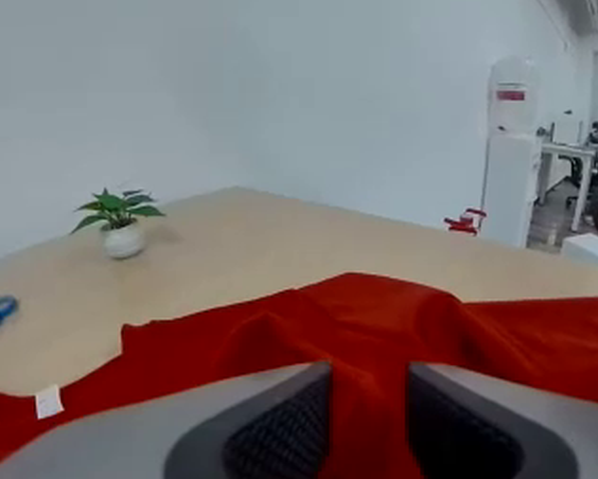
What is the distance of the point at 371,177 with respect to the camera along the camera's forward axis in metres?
1.02

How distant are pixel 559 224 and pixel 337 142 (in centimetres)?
261.5

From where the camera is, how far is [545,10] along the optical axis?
1.62 m

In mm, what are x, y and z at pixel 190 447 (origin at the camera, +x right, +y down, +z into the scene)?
(-28, 49, 61)

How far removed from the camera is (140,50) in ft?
1.77

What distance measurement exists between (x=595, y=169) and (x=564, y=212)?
2.138ft

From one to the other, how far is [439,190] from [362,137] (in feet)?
2.00

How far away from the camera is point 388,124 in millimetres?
997

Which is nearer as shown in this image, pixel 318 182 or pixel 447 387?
pixel 447 387

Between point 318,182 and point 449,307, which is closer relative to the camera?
point 449,307

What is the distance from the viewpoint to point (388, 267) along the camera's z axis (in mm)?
299

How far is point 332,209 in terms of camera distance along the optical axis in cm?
51.2

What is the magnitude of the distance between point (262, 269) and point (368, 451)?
22.7 centimetres

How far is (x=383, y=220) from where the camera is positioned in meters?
0.44

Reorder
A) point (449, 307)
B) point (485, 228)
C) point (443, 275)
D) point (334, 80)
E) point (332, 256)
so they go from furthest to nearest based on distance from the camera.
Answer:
point (485, 228) → point (334, 80) → point (332, 256) → point (443, 275) → point (449, 307)

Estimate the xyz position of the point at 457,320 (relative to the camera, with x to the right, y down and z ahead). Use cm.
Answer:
(10.4, 5.7, 17.0)

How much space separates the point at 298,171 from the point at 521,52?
217.2 cm

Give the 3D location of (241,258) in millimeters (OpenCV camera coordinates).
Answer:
(-71, 23, 356)

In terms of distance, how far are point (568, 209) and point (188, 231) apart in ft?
12.28

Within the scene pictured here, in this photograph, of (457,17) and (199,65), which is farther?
(457,17)

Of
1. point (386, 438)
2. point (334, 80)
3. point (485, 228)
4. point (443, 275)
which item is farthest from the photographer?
point (485, 228)

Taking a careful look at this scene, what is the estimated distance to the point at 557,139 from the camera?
202.7 cm

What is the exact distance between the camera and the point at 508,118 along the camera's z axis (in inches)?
53.10
